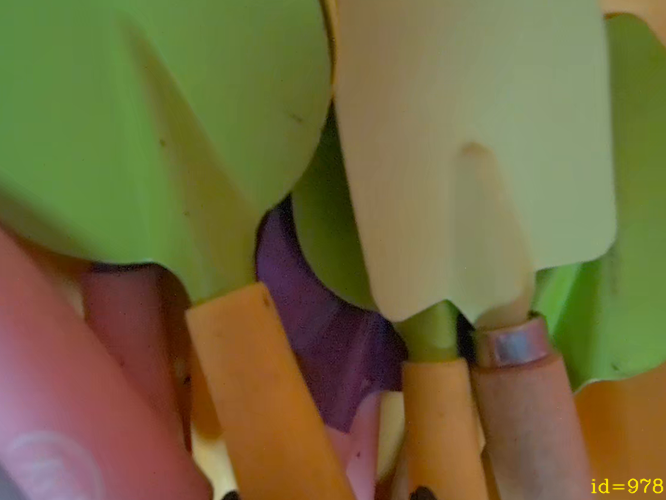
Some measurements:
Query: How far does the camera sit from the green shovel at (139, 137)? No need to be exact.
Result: 8 centimeters or so.
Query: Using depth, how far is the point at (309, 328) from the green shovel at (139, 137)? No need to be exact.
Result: I'd say 6 centimeters.
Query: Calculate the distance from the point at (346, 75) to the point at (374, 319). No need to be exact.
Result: Looks like 6 centimeters.
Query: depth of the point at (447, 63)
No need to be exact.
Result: That's 9 centimeters.
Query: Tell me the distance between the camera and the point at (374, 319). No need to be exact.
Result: 11 centimeters.
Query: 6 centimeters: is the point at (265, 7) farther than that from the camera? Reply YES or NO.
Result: YES.
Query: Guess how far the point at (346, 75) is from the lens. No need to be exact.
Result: Somewhere near 9 centimeters.
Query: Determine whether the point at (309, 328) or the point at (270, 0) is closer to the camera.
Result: I'd say the point at (270, 0).
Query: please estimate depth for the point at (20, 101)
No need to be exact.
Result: About 7 centimeters.
